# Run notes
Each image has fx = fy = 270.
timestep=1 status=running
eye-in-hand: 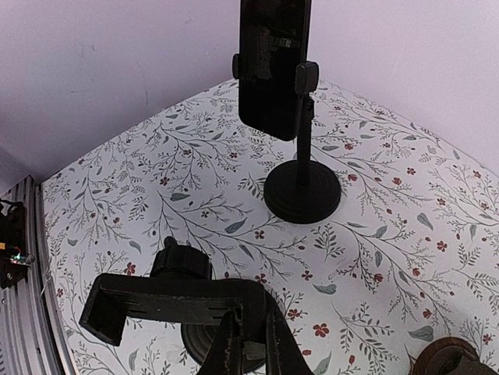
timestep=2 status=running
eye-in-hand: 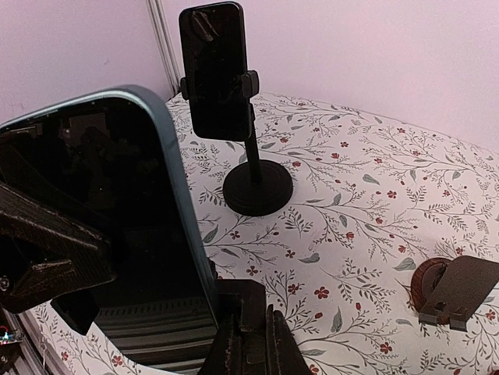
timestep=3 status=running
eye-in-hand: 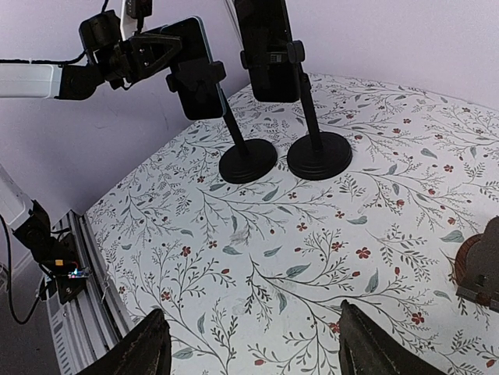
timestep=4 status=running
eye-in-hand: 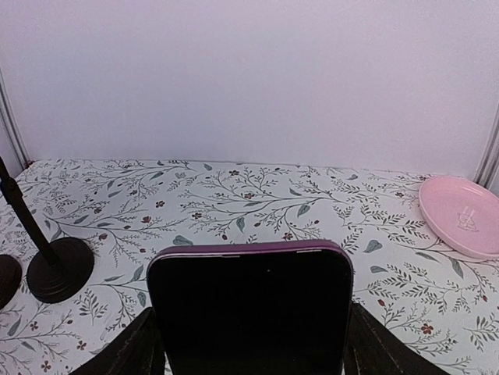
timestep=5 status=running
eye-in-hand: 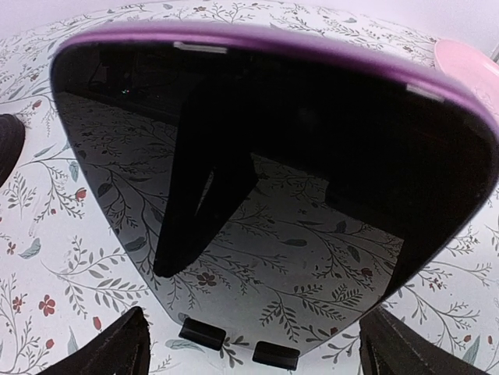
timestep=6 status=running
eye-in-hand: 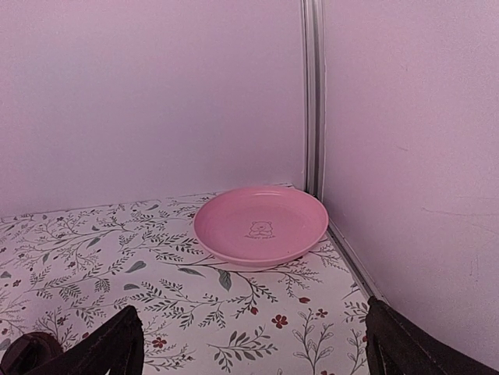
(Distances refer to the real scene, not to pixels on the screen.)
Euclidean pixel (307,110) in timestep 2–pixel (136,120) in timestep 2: 57 cm.
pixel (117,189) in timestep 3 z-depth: 60 cm.
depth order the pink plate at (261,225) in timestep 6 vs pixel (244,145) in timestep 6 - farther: Pixel (244,145) in timestep 6.
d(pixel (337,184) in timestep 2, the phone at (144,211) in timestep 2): 39 cm.
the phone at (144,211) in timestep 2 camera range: 6 cm.
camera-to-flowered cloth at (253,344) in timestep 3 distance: 26 cm.
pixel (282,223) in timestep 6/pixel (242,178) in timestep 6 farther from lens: Pixel (242,178) in timestep 6.
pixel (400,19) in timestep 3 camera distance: 42 cm.
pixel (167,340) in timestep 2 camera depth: 10 cm.
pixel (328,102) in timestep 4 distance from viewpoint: 42 cm.
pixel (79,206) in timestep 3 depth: 64 cm.
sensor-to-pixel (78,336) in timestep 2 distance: 28 cm.
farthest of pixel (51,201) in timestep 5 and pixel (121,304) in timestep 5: Pixel (51,201) in timestep 5.
